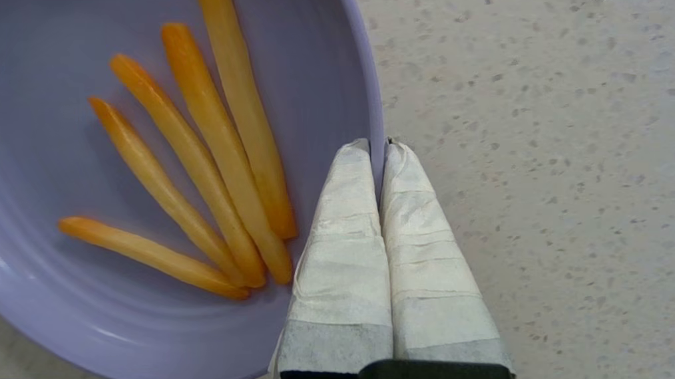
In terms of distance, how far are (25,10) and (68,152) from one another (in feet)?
0.197

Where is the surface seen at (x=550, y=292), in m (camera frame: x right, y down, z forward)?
(0.092, 0.045, 0.186)

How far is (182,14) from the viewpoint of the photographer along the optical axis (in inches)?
6.49

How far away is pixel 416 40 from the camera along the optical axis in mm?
160

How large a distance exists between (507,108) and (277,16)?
0.094 m

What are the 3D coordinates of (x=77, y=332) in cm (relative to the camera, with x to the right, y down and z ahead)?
(-11.6, 6.3, 18.9)

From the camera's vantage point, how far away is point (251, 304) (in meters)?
0.186

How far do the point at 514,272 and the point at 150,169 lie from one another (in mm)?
161

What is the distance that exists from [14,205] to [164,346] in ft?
0.306

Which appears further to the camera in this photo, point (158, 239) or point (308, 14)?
point (158, 239)

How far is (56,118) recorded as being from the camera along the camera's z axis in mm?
184

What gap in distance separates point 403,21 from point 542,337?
0.489 feet

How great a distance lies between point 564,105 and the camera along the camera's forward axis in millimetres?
163

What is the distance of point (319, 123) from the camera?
16.0cm

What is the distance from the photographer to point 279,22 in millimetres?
156

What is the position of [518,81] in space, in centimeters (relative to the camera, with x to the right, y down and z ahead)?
(6.9, -4.1, 16.2)

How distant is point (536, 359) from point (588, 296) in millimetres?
37

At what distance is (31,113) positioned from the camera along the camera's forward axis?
0.603 feet

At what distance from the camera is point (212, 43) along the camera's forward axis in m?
0.161
